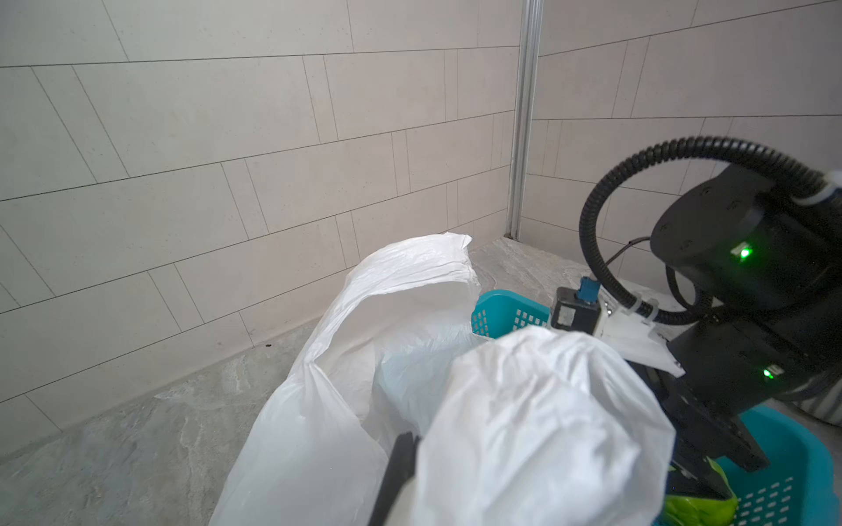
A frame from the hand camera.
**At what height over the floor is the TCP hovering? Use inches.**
11.2 inches.

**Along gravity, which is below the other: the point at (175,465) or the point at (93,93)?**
The point at (175,465).

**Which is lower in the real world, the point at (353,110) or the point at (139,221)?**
The point at (139,221).

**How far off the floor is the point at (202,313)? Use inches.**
3.3 inches.

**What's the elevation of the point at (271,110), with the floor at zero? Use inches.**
14.8 inches.

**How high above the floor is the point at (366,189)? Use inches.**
8.4 inches.

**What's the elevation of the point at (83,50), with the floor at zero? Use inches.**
18.2 inches.

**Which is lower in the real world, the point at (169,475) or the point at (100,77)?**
The point at (169,475).

